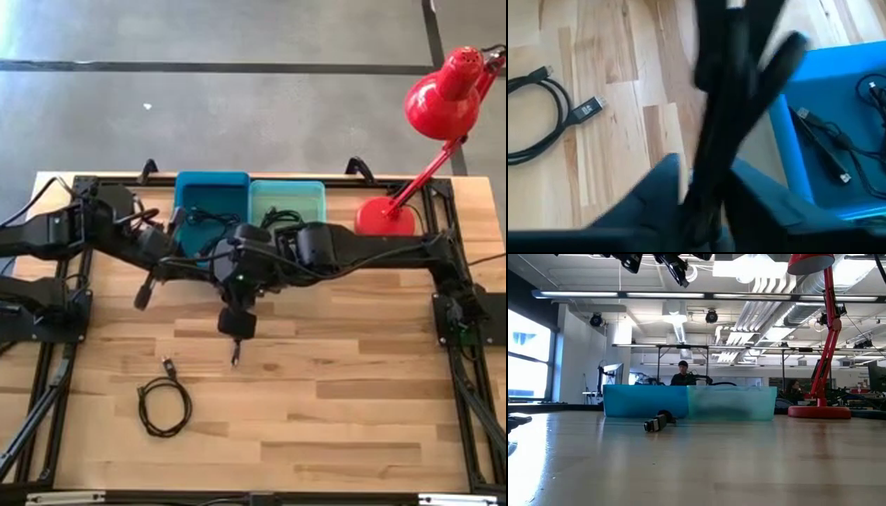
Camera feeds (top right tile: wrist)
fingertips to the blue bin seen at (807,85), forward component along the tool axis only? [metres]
0.303 metres in the pointing direction.
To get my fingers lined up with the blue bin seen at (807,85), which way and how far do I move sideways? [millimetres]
Close to 172 millimetres right.
